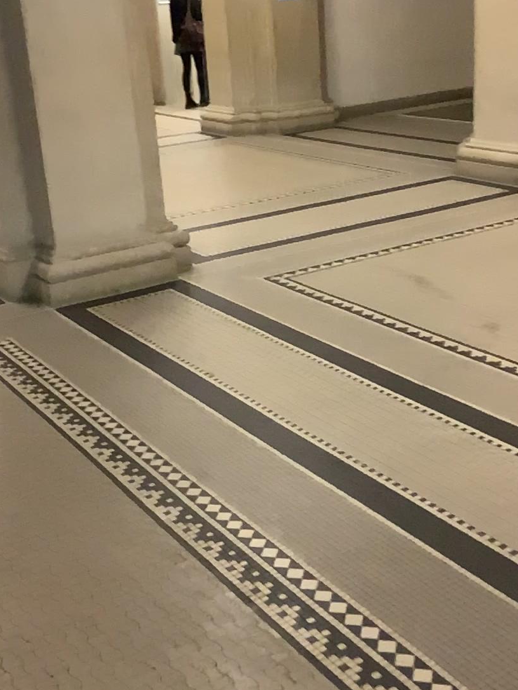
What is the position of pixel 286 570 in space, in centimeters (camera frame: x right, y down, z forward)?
(7, 58, 267)

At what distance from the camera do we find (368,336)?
427 cm

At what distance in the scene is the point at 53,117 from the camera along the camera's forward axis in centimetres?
493

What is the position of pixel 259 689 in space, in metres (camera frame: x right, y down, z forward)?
(0.00, 0.74, 2.23)

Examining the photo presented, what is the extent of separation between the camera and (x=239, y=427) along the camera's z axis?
3520 mm

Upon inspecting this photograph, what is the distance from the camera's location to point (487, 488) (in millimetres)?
2973

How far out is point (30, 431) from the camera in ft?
11.8

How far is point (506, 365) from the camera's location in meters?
3.84

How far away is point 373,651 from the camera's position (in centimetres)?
232

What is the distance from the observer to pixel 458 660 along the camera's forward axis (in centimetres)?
227

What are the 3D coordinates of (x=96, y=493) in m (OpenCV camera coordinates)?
(-0.50, 0.46, 3.14)

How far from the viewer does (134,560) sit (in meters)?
2.76
